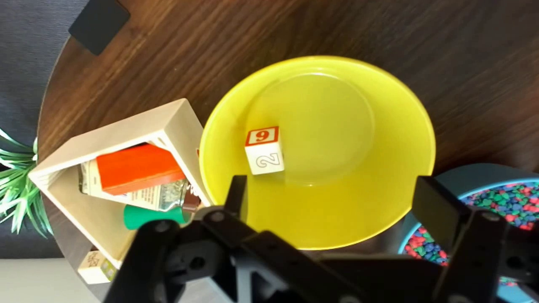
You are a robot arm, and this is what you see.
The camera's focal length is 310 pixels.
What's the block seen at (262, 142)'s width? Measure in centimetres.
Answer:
About 3.0 cm.
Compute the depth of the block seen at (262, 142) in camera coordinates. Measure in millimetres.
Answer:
I'd estimate 262 mm.
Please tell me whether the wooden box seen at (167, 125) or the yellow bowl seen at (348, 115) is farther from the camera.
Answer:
Looks like the yellow bowl.
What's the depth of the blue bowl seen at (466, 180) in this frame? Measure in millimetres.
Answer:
About 268 mm from the camera.
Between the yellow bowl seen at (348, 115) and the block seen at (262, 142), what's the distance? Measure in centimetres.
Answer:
Straight line: 8.1 cm.
